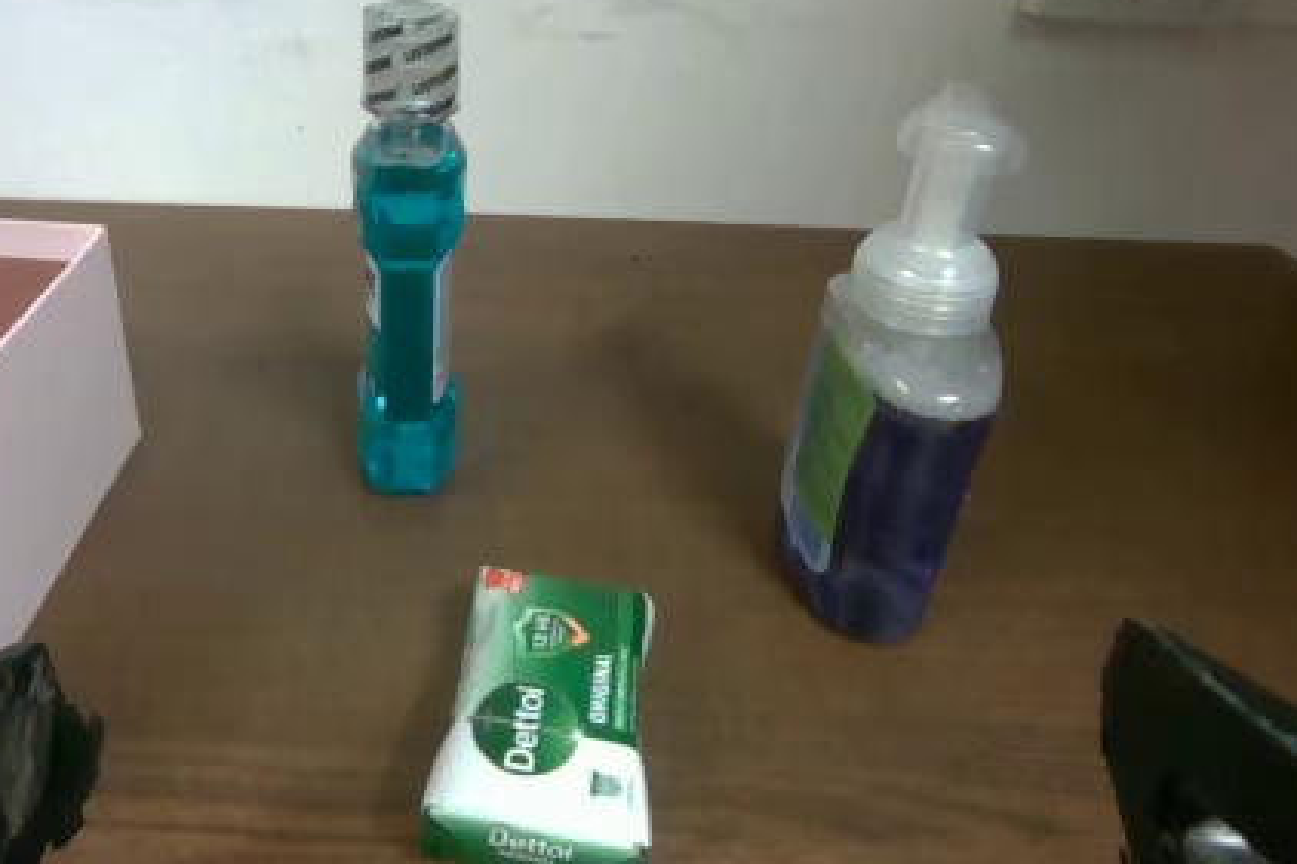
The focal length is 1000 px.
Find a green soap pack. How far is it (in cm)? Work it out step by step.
Pixel: (536, 797)
Edges: (455, 711), (636, 743)
Size in pixels = √((636 − 455)² + (743 − 711)²) = 184 px
Actual size ≈ 4.8 cm
Depth = focal length × actual size ÷ size in pixels = 1000 × 4.8 ÷ 184 = 26.1 cm
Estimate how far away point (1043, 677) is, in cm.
32.6
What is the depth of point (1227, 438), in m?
0.461
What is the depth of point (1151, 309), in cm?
57.9
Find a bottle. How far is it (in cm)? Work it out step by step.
Pixel: (905, 376)
Edges: (818, 338), (1000, 383)
Size in pixels = √((1000 − 818)² + (383 − 338)²) = 187 px
Actual size ≈ 5.6 cm
Depth = focal length × actual size ÷ size in pixels = 1000 × 5.6 ÷ 187 = 29.9 cm
